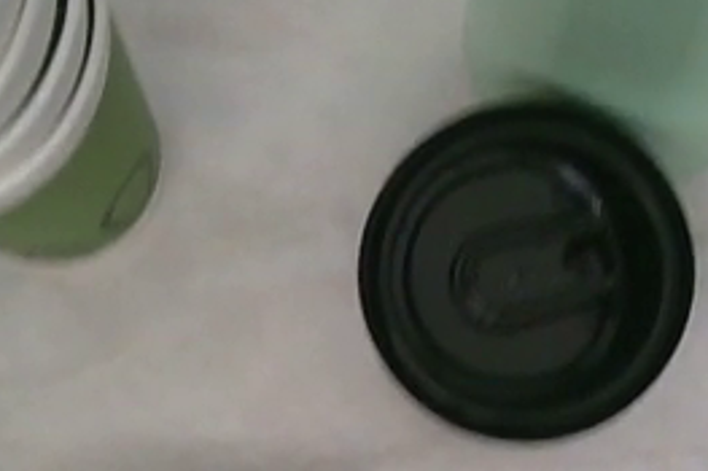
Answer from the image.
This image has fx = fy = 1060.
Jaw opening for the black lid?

Edge to edge, the black lid spans 8.8 cm.

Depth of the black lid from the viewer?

Along the camera's viewing axis, the black lid is 29.4 cm out.

